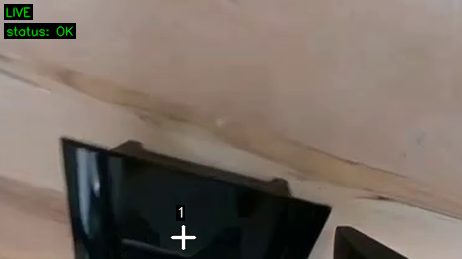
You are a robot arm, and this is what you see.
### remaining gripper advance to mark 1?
6 millimeters.

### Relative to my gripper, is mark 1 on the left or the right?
Left.

